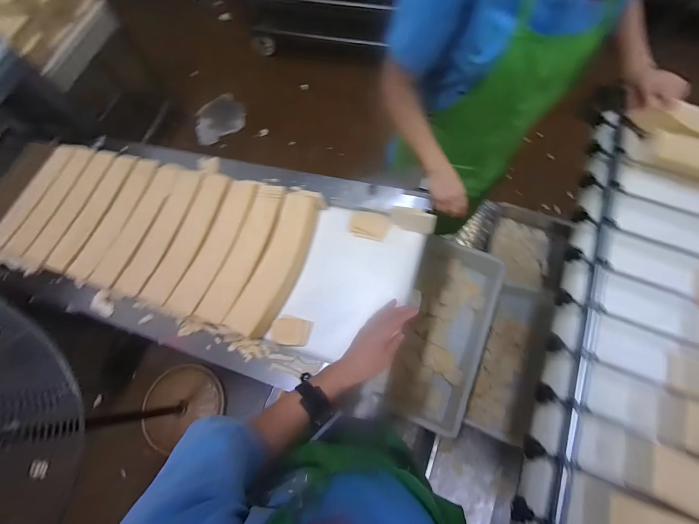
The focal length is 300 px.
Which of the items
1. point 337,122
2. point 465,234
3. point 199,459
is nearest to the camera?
point 199,459

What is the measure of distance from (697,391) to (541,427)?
293mm

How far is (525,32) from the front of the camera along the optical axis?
1.696ft

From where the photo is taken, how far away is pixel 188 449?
0.332 m

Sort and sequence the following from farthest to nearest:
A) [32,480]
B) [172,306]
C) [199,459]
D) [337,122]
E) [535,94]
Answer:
[337,122], [32,480], [172,306], [535,94], [199,459]

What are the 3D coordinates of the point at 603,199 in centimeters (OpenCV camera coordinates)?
(58.6, -14.4, 68.8)

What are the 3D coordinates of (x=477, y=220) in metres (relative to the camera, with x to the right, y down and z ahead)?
(0.698, -0.225, 1.622)

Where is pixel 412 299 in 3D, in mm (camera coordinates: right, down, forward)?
(177, 105, 834)

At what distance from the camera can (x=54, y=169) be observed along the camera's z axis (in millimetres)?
944

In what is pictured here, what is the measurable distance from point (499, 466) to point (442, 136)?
1388 millimetres

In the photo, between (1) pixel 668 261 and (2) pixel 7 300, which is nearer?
(1) pixel 668 261

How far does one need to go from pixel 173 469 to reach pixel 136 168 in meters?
0.906

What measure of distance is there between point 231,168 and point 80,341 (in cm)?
122.9

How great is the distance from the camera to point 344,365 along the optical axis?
0.489m

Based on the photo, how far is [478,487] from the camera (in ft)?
4.317

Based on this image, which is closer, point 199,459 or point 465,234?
point 199,459

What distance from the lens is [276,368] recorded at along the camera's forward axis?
655 millimetres

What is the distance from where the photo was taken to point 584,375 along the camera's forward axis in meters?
0.540

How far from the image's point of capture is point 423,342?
1180 millimetres

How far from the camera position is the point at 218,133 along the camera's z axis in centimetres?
226.6

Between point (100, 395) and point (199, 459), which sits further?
point (100, 395)

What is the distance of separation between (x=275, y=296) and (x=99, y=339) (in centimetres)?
139.5

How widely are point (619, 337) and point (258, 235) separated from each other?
867mm
